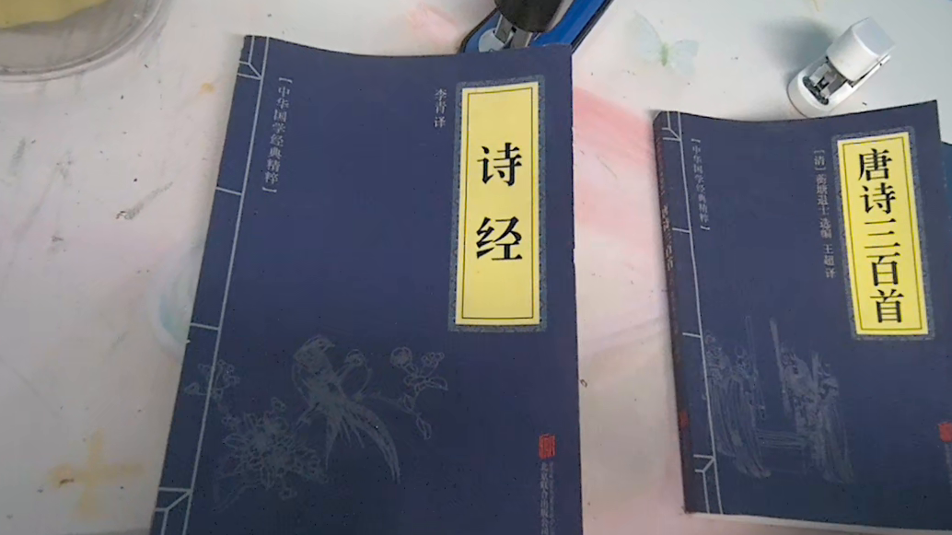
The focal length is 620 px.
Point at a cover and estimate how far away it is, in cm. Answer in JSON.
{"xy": [373, 440], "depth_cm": 19.8}
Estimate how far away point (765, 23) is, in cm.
36.1
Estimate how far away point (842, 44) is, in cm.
31.4
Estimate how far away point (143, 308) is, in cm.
20.3
